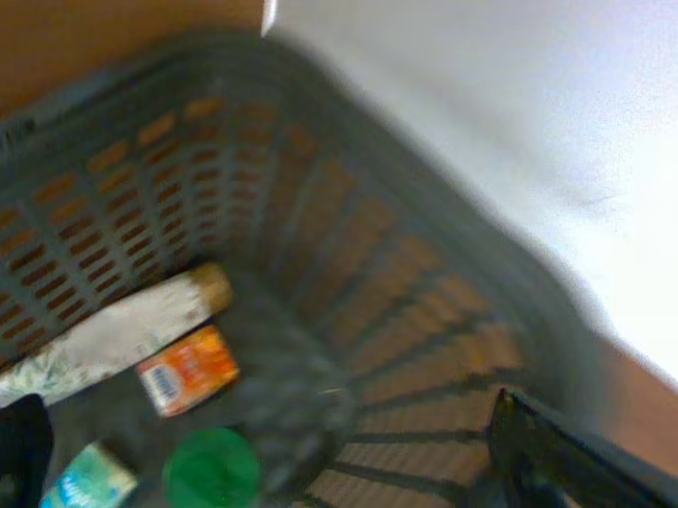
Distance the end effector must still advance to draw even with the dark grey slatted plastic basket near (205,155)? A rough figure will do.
Something like 266 millimetres.

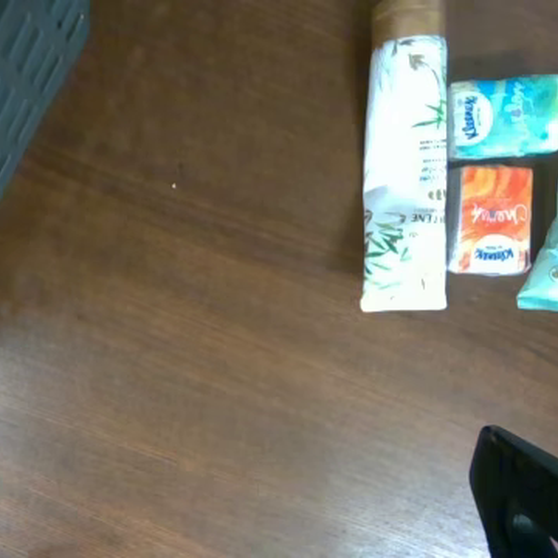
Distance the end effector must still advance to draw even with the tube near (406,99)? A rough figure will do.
Something like 277 millimetres.

